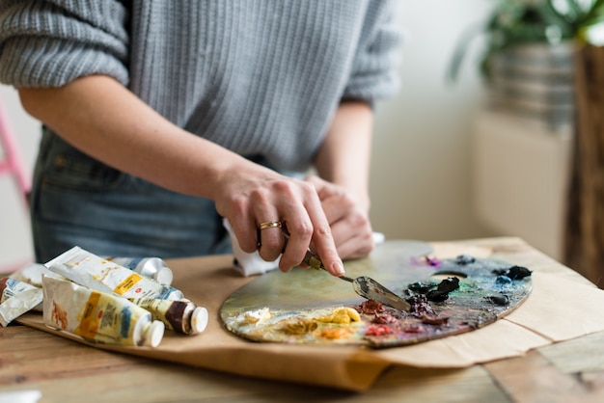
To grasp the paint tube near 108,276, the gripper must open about 3.3 cm.
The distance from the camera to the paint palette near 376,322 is 112.0 cm.
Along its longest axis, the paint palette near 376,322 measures 34.0 cm.
